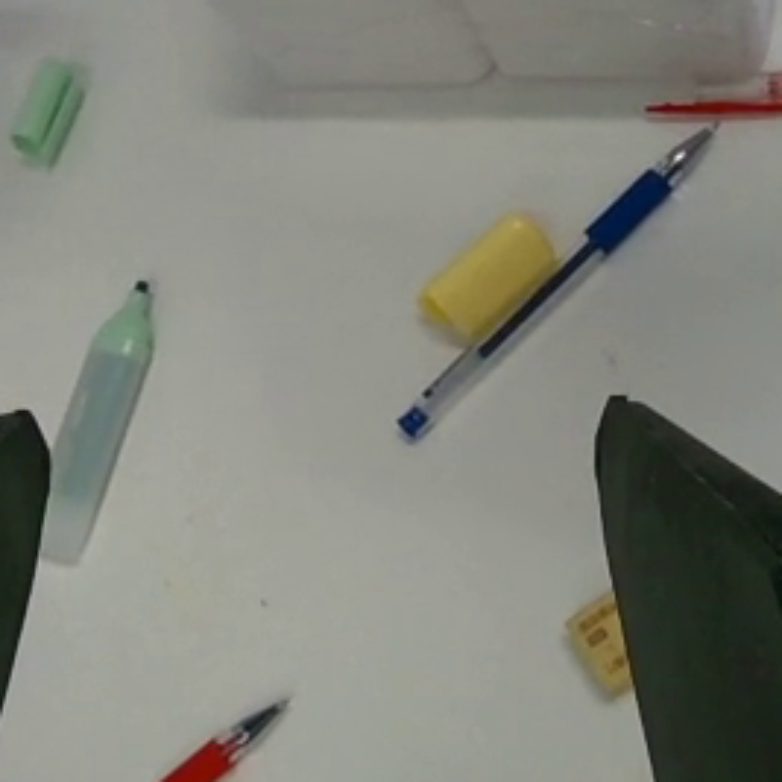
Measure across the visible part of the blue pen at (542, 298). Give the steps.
Real span ~ 13.6 cm
Edges: (406, 435), (714, 127)
Apparent span = sqrt((714 - 406)**2 + (435 - 127)**2) = 436 px
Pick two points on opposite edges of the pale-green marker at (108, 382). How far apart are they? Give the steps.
Real span ~ 10.4 cm
Edges: (49, 557), (143, 283)
Apparent span = sqrt((143 - 49)**2 + (557 - 283)**2) = 290 px
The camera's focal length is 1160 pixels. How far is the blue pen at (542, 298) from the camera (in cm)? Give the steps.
Distance = focal length * real span / apparent span = 1160 * 13.6 / 436 = 36.2 cm
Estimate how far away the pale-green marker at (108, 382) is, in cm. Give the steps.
Distance = focal length * real span / apparent span = 1160 * 10.4 / 290 = 41.6 cm
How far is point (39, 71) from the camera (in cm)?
49.1
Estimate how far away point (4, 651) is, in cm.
13.0
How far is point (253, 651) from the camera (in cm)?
36.0
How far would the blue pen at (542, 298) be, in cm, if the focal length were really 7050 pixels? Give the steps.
Distance = focal length * real span / apparent span = 7050 * 13.6 / 436 = 219.9 cm
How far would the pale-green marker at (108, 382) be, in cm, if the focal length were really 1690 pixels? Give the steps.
Distance = focal length * real span / apparent span = 1690 * 10.4 / 290 = 60.6 cm
